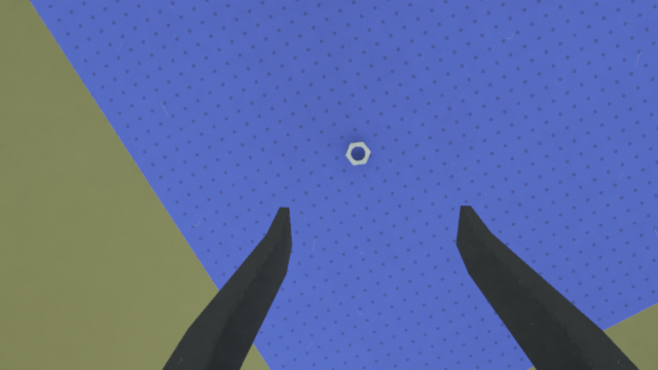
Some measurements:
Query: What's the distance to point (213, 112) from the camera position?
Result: 258 mm
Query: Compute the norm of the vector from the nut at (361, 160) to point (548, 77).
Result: 119 mm
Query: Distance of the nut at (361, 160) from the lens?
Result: 252 mm
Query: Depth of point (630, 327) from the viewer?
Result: 269 mm
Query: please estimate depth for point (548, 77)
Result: 249 mm
